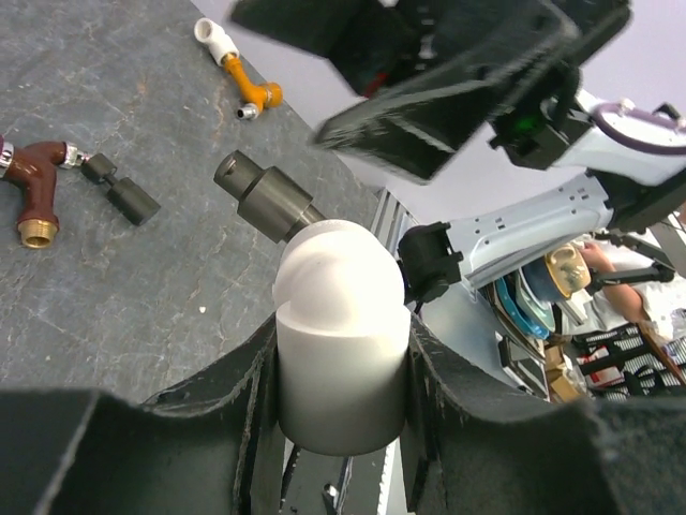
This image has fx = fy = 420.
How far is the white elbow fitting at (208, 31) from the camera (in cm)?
59.6
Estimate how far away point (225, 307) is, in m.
0.433
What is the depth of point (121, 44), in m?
0.516
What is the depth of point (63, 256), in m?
0.341
